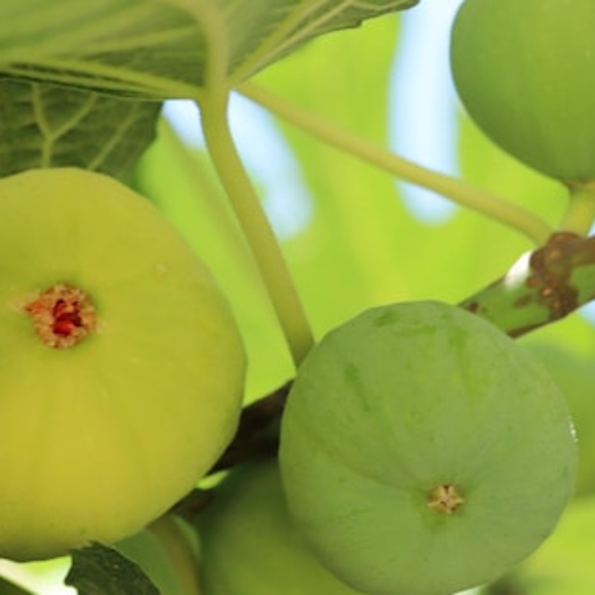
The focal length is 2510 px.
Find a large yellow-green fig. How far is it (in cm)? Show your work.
Location: (54, 367)
Endpoints: (0, 553), (111, 180)
Apparent span = sqrt((111 - 0)^2 + (553 - 180)^2) = 389 px
Real span ≈ 5.0 cm
Distance = focal length * real span / apparent span = 2510 * 5.0 / 389 = 32.3 cm
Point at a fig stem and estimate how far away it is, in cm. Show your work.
Location: (405, 168)
Endpoints: (241, 88), (550, 233)
Apparent span = sqrt((550 - 241)^2 + (233 - 88)^2) = 341 px
Real span ≈ 5.0 cm
Distance = focal length * real span / apparent span = 2510 * 5.0 / 341 = 36.8 cm
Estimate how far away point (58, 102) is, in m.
0.36
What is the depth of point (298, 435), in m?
0.32
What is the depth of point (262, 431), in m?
0.35
